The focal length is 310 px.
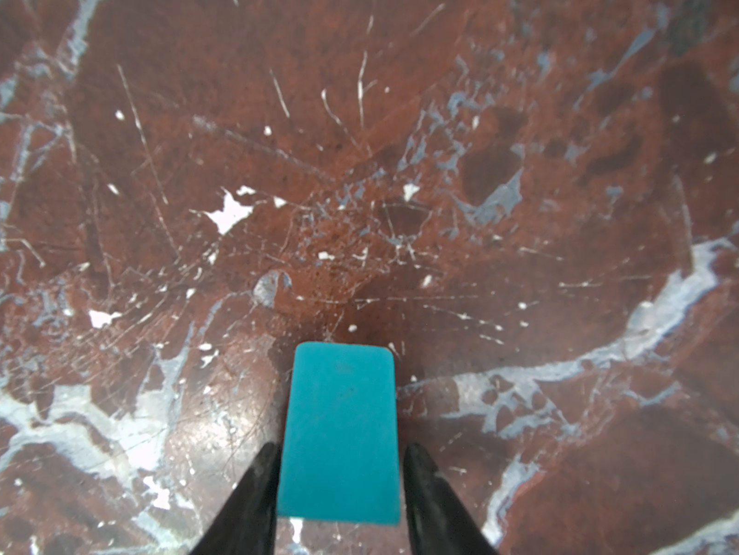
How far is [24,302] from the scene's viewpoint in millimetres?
84

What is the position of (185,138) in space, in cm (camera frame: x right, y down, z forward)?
(-5.1, -3.6, 8.2)

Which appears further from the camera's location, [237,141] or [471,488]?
[471,488]

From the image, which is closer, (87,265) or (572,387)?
(87,265)

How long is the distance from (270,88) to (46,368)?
10.5 cm

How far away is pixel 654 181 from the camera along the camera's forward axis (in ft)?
0.320

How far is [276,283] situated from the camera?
3.58 inches

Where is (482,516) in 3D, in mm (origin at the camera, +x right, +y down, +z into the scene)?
(38, 76, 110)

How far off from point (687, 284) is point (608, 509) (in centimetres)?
7.4

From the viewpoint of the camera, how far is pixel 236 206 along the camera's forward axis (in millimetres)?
86

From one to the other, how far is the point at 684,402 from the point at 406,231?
0.341 feet

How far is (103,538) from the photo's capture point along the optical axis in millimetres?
98

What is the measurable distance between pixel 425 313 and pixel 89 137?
0.349 ft

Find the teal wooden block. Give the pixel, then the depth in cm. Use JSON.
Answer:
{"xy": [341, 433], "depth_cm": 8.1}

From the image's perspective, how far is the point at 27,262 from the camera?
3.25 inches

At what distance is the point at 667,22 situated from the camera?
9.1 centimetres

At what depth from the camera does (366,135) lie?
3.43 inches
